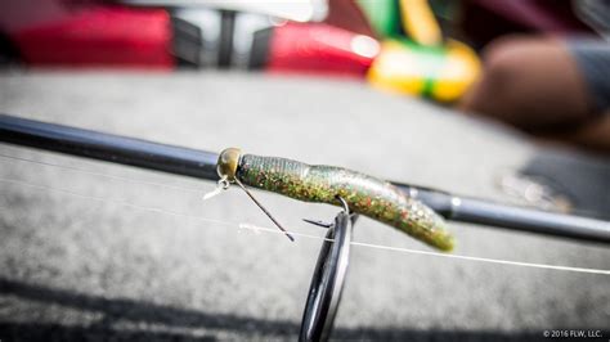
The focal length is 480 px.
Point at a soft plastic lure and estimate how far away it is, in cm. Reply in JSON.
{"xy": [331, 189], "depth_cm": 14.4}
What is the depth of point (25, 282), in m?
0.191
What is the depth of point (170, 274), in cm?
20.6
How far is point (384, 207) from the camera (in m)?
0.147
